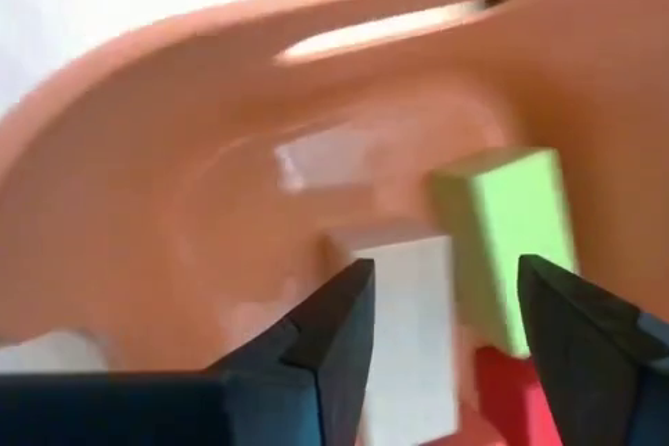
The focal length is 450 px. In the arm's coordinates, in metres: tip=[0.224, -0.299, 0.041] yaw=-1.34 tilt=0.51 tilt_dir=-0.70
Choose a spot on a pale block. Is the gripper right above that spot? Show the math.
Pale block: pixel (403, 322)
Going straight down, the gripper lands at: (412, 262)
Offset right in the picture: about -0.002 m
Offset up in the picture: about -0.017 m
Picture right, in the arm's axes = (cos(yaw), sin(yaw)) = (cos(-1.34), sin(-1.34)) = (0.229, -0.973)
Picture up, in the arm's axes = (-sin(yaw), cos(yaw)) = (0.973, 0.229)
Move = offset right * picture right + offset up * picture up = -0.002 * (0.229, -0.973) + (-0.017) * (0.973, 0.229) = (-0.017, -0.002) m
New position = tip + move = (0.224, -0.299) + (-0.017, -0.002) = (0.207, -0.301) m
Distance to move = sqrt((-0.017)^2 + (-0.002)^2) = 0.017 m
Lined up (within 0.02 m)? 0.017 < 0.02, so yes
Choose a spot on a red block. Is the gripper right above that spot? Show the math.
Red block: pixel (514, 405)
Going straight down, the gripper lands at: (412, 262)
Offset right in the picture: about 0.040 m
Offset up in the picture: about -0.052 m
Picture right, in the arm's axes = (cos(yaw), sin(yaw)) = (cos(-1.34), sin(-1.34)) = (0.229, -0.973)
Picture up, in the arm's axes = (-sin(yaw), cos(yaw)) = (0.973, 0.229)
Move = offset right * picture right + offset up * picture up = 0.040 * (0.229, -0.973) + (-0.052) * (0.973, 0.229) = (-0.041, -0.051) m
New position = tip + move = (0.224, -0.299) + (-0.041, -0.051) = (0.183, -0.350) m
Distance to move = sqrt((-0.041)^2 + (-0.051)^2) = 0.065 m
Lined up (within 0.02 m)? 0.065 >= 0.02, so no
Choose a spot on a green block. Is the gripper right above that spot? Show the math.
Green block: pixel (507, 247)
Going straight down, the gripper lands at: (412, 262)
Offset right in the picture: about 0.029 m
Offset up in the picture: about 0.002 m
Picture right, in the arm's axes = (cos(yaw), sin(yaw)) = (cos(-1.34), sin(-1.34)) = (0.229, -0.973)
Picture up, in the arm's axes = (-sin(yaw), cos(yaw)) = (0.973, 0.229)
Move = offset right * picture right + offset up * picture up = 0.029 * (0.229, -0.973) + 0.002 * (0.973, 0.229) = (0.009, -0.028) m
New position = tip + move = (0.224, -0.299) + (0.009, -0.028) = (0.233, -0.327) m
Distance to move = sqrt(0.009^2 + (-0.028)^2) = 0.029 m
Lined up (within 0.02 m)? 0.029 >= 0.02, so no
